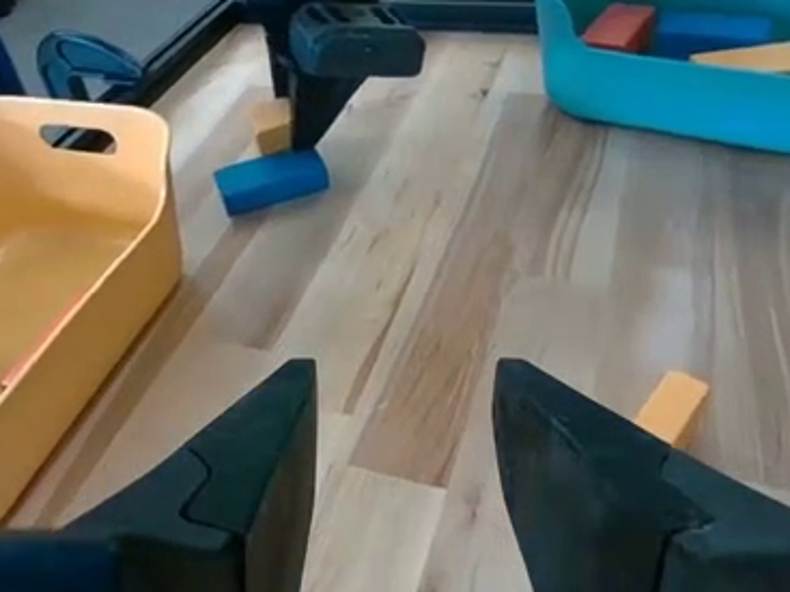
Approach-axis distance from fingertips to the small orange block at (670, 403), please.
[a] 223 millimeters
[b] 481 millimeters
[c] 103 millimeters
[d] 1039 millimeters
=> [c] 103 millimeters
Which way is the small orange block at (670, 403) from the gripper, left or right?
[a] left
[b] right
=> [b] right
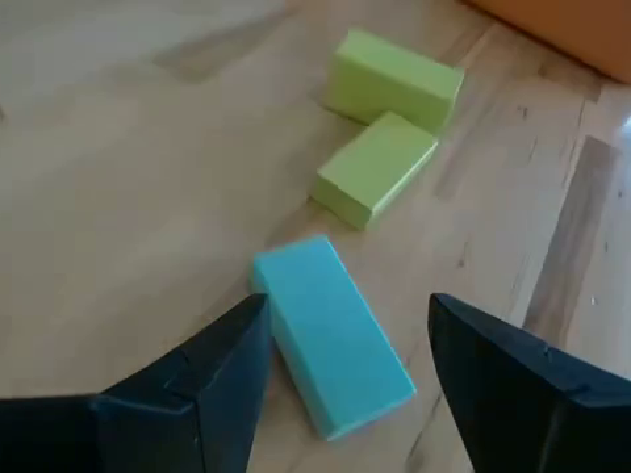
Approach-axis distance from fingertips to the bar, please.
[a] 82 millimeters
[b] 43 millimeters
=> [a] 82 millimeters
Which way is the bar from the gripper, left or right?
[a] left
[b] right
=> [b] right
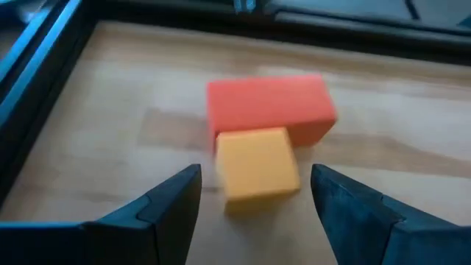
Approach-axis distance from fingertips to the longer red bar, please. Answer in mm.
=> 18 millimeters
